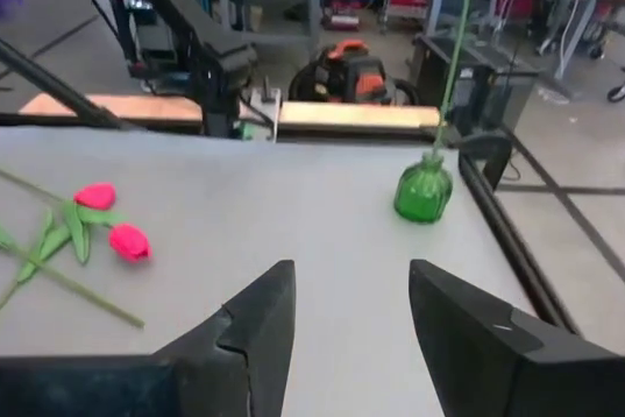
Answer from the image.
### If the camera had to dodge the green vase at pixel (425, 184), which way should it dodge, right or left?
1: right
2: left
2

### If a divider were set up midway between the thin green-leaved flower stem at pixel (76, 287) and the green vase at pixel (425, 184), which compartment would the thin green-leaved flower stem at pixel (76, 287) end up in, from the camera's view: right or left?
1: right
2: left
2

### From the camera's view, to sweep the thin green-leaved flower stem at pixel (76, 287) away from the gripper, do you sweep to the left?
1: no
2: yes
2

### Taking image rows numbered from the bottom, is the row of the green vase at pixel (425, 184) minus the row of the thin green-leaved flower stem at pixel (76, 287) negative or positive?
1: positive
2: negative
1

